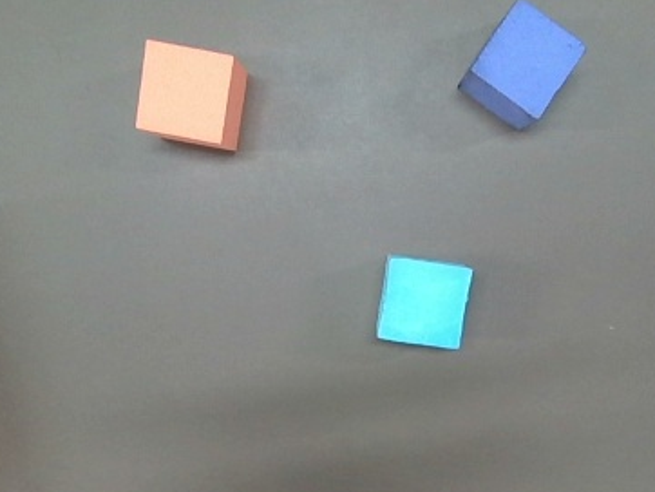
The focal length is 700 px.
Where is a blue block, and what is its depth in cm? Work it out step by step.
Location: (531, 55)
Opposite edges: (487, 42), (557, 90)
Span in pixels = sqrt((557 - 487)**2 + (90 - 42)**2) = 85 px
Physical span ~ 5.8 cm
Depth = focal length * physical span / span in pixels = 700 * 5.8 / 85 = 47.8 cm
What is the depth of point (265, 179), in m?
0.547
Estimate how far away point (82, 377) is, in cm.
57.2
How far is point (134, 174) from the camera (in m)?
0.544
